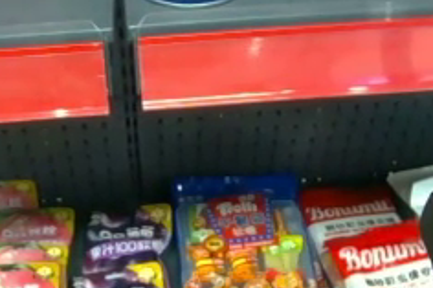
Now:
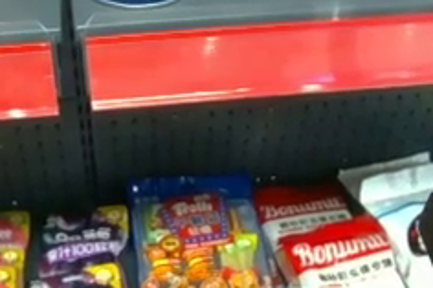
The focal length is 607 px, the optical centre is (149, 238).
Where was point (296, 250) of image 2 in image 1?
[342, 253]
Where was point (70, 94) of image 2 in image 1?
[118, 93]
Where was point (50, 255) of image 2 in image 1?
[93, 252]
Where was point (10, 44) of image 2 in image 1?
[62, 44]
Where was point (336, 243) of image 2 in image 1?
[384, 247]
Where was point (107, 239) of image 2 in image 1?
[150, 237]
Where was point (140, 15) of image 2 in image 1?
[192, 15]
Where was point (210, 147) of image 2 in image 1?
[256, 147]
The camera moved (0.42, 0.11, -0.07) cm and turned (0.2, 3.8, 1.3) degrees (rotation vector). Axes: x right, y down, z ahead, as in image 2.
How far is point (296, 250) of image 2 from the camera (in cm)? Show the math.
In image 1: (342, 253)
Lens distortion: small
Corrected for the turn = (342, 253) rotated by (-0.2, -3.8, -1.3) degrees = (299, 251)
Shift in x = 299 − 296 = 3 px, too small to triangulate
Depth ≈ 74.1 cm
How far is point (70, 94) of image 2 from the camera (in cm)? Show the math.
In image 1: (118, 93)
Lens distortion: small
Corrected for the turn = (118, 93) rotated by (-0.2, -3.8, -1.3) degrees = (74, 96)
Shift in x = 74 − 70 = 4 px, too small to triangulate
Depth ≈ 37.8 cm
